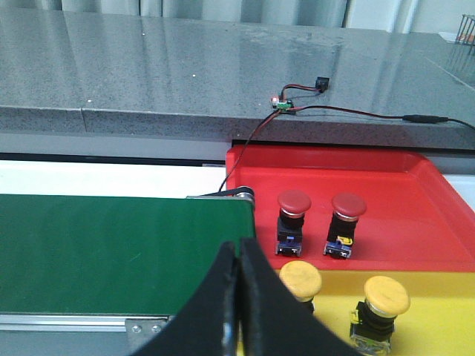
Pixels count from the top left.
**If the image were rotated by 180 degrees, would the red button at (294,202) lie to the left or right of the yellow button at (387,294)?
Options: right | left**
right

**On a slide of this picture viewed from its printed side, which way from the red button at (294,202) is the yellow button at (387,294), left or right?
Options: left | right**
right

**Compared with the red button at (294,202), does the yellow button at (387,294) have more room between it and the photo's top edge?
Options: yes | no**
yes

